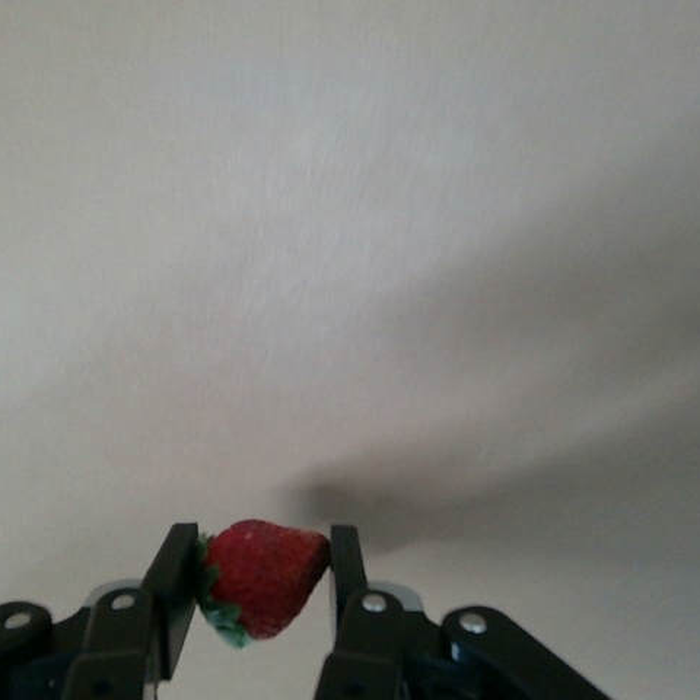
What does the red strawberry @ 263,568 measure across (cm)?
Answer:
2.8 centimetres
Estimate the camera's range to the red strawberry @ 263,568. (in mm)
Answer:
136 millimetres
